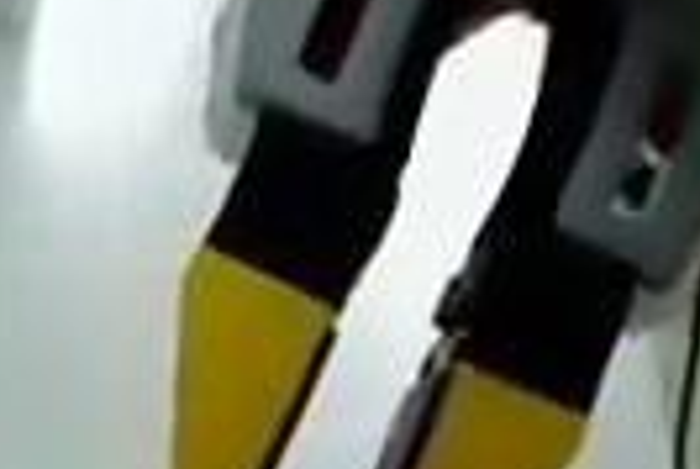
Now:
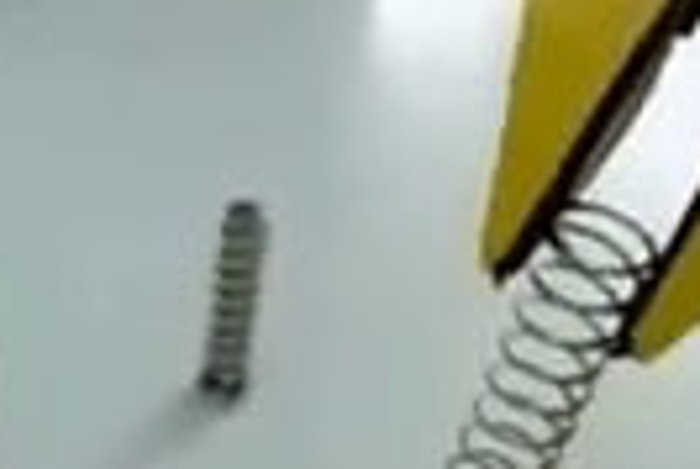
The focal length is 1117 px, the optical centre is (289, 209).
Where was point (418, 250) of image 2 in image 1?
[54, 373]
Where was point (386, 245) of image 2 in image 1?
[20, 368]
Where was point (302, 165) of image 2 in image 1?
out of view
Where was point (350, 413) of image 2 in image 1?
out of view
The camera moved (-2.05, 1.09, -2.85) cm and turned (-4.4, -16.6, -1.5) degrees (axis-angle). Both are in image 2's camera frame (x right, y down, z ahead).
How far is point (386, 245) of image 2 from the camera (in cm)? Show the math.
In image 1: (20, 368)
Lens distortion: too large to triangulate
Depth ≈ 41.1 cm
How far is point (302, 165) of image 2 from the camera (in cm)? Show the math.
In image 1: out of view, so can't triangulate
Depth ≈ 46.6 cm
